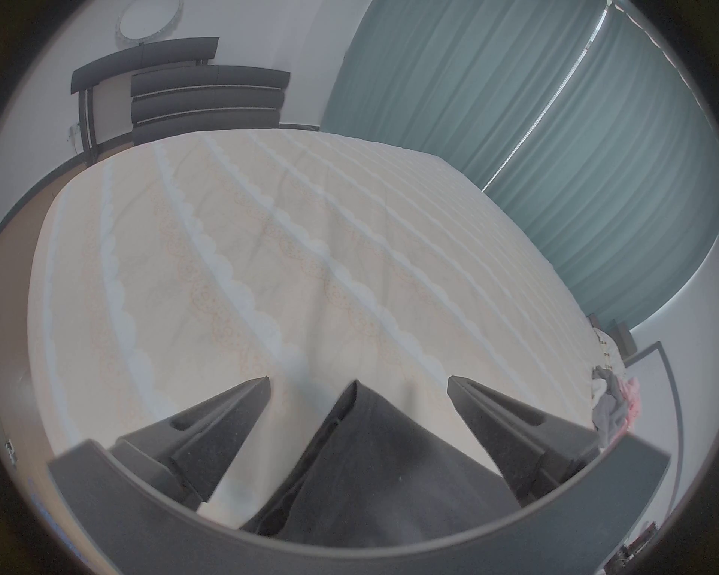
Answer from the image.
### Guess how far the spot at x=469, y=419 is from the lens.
about 69 millimetres

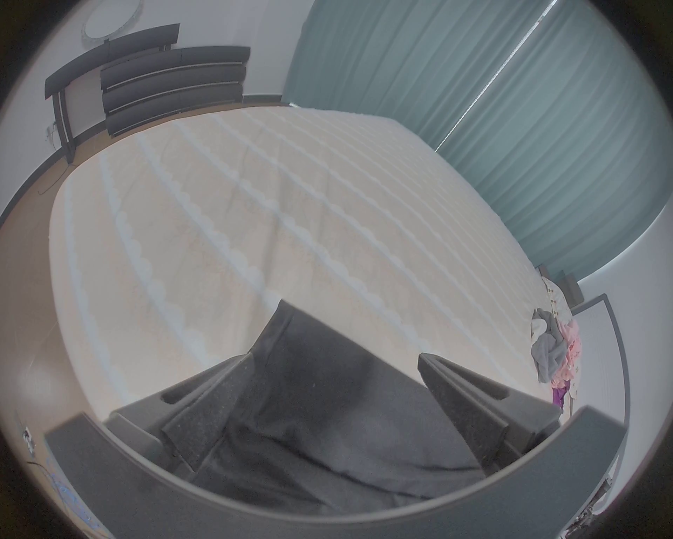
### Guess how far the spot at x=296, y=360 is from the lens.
about 141 millimetres

